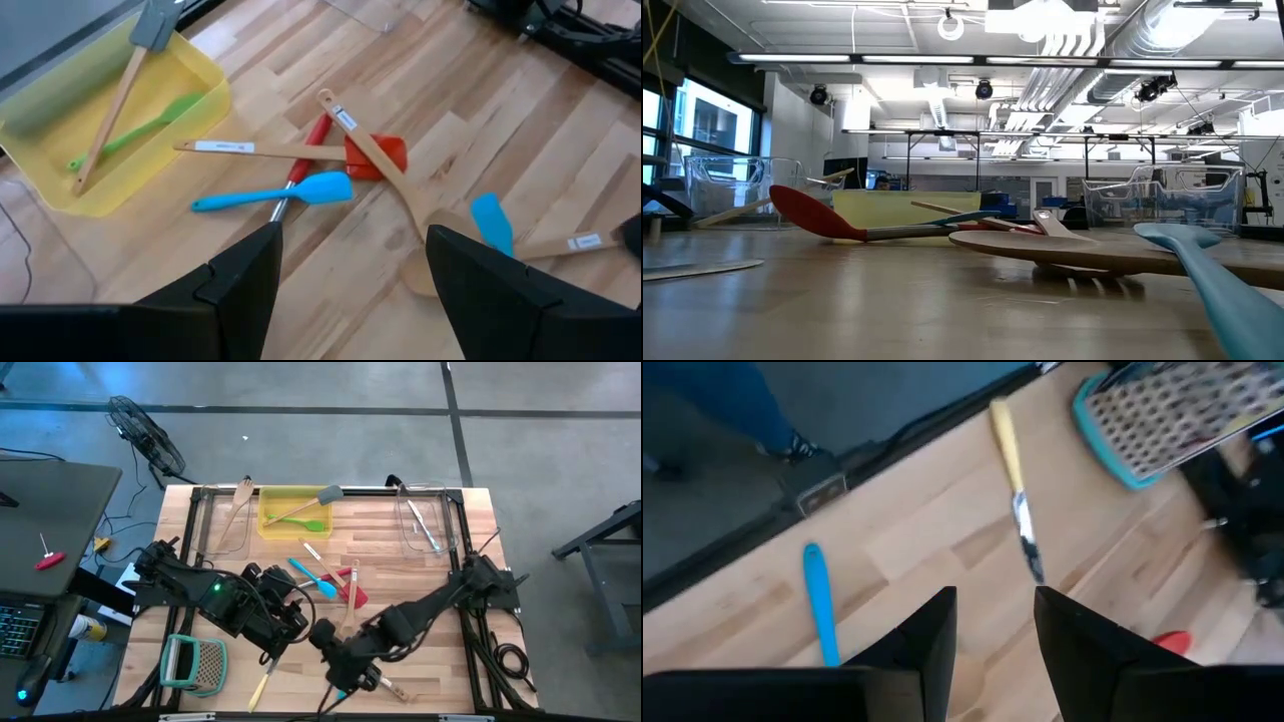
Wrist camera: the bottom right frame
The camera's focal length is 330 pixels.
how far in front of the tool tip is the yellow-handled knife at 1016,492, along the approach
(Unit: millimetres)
266 mm more.
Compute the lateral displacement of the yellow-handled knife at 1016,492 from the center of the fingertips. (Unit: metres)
Maybe 0.040 m right.
